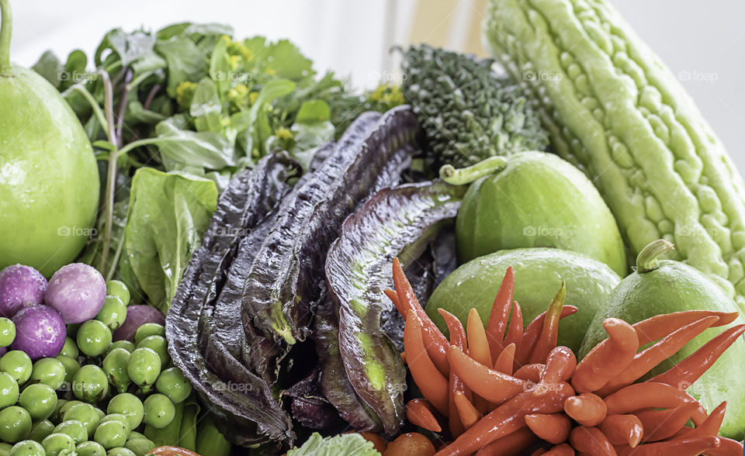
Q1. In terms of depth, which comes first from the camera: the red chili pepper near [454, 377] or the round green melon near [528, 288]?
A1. It looks like the red chili pepper is nearer.

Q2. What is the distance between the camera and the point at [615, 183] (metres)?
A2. Its depth is about 0.46 m.

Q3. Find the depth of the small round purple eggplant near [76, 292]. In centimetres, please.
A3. Roughly 33 cm.

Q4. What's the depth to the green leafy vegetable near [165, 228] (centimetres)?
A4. 41 cm.

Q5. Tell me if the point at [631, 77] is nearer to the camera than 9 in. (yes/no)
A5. no

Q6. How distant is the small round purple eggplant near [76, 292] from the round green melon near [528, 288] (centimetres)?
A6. I get 17 cm.

